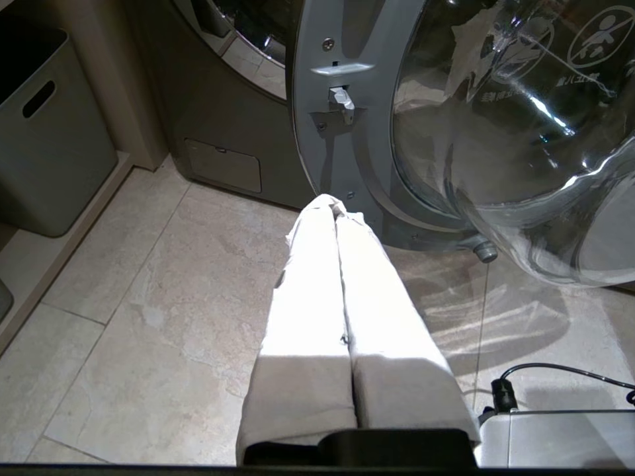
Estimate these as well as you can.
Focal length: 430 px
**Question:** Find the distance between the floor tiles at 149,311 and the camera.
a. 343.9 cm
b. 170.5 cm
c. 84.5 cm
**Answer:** c

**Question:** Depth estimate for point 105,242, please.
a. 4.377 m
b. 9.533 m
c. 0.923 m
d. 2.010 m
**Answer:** c

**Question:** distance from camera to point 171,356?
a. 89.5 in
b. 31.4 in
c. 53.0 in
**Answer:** b

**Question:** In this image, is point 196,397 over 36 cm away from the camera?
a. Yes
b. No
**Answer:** a

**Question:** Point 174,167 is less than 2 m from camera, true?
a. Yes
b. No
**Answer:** a

